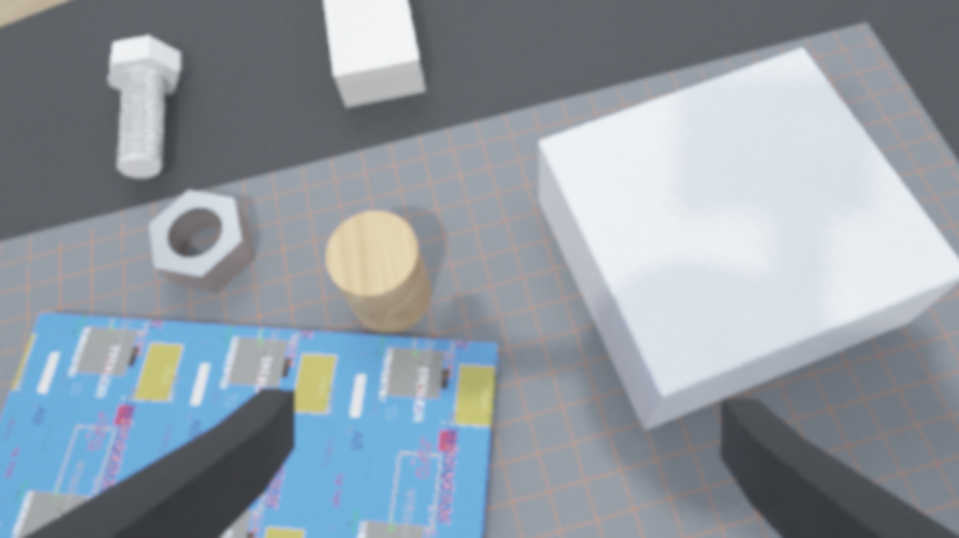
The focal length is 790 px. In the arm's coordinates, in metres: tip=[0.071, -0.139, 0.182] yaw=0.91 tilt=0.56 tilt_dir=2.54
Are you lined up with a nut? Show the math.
Nut: pixel (188, 226)
Going straight down, the gripper lands at: (522, 509)
Gap right in the picture ≈ -0.154 m
Gap up in the picture ≈ 0.118 m
Picture right, in the arm's axes = (cos(yaw), sin(yaw)) = (cos(0.91), sin(0.91)) = (0.614, 0.790)
Picture up, in the arm's axes = (-sin(yaw), cos(yaw)) = (-0.790, 0.614)
Move = gap right · picture right + gap up · picture up = -0.154 · (0.614, 0.790) + 0.118 · (-0.790, 0.614) = (-0.188, -0.049) m
Goal = tip + move = (0.071, -0.139) + (-0.188, -0.049) = (-0.117, -0.188) m
Distance to move = √((-0.188)² + (-0.049)²) = 0.194 m
Lined up (within 0.02 m)? 0.194 ≥ 0.02, so no
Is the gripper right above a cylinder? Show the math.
Cylinder: pixel (380, 272)
Going straight down, the gripper lands at: (522, 509)
Gap right in the picture ≈ -0.055 m
Gap up in the picture ≈ 0.080 m
Picture right, in the arm's axes = (cos(yaw), sin(yaw)) = (cos(0.91), sin(0.91)) = (0.614, 0.790)
Picture up, in the arm's axes = (-sin(yaw), cos(yaw)) = (-0.790, 0.614)
Move = gap right · picture right + gap up · picture up = -0.055 · (0.614, 0.790) + 0.080 · (-0.790, 0.614) = (-0.097, 0.006) m
Goal = tip + move = (0.071, -0.139) + (-0.097, 0.006) = (-0.026, -0.133) m
Distance to move = √((-0.097)² + 0.006²) = 0.097 m
Lined up (within 0.02 m)? 0.097 ≥ 0.02, so no
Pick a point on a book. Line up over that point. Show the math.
Book: pixel (168, 382)
Going straight down, the gripper lands at: (522, 509)
Gap right in the picture ≈ -0.146 m
Gap up in the picture ≈ 0.046 m
Picture right, in the arm's axes = (cos(yaw), sin(yaw)) = (cos(0.91), sin(0.91)) = (0.614, 0.790)
Picture up, in the arm's axes = (-sin(yaw), cos(yaw)) = (-0.790, 0.614)
Move = gap right · picture right + gap up · picture up = -0.146 · (0.614, 0.790) + 0.046 · (-0.790, 0.614) = (-0.126, -0.087) m
Goal = tip + move = (0.071, -0.139) + (-0.126, -0.087) = (-0.055, -0.226) m
Distance to move = √((-0.126)² + (-0.087)²) = 0.153 m
Already lined up (within 0.02 m)? 0.153 ≥ 0.02, so no
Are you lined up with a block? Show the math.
Block: pixel (369, 18)
Going straight down, the gripper lands at: (522, 509)
Gap right in the picture ≈ -0.077 m
Gap up in the picture ≈ 0.226 m
Picture right, in the arm's axes = (cos(yaw), sin(yaw)) = (cos(0.91), sin(0.91)) = (0.614, 0.790)
Picture up, in the arm's axes = (-sin(yaw), cos(yaw)) = (-0.790, 0.614)
Move = gap right · picture right + gap up · picture up = -0.077 · (0.614, 0.790) + 0.226 · (-0.790, 0.614) = (-0.226, 0.078) m
Goal = tip + move = (0.071, -0.139) + (-0.226, 0.078) = (-0.155, -0.061) m
Distance to move = √((-0.226)² + 0.078²) = 0.239 m
Lined up (within 0.02 m)? 0.239 ≥ 0.02, so no
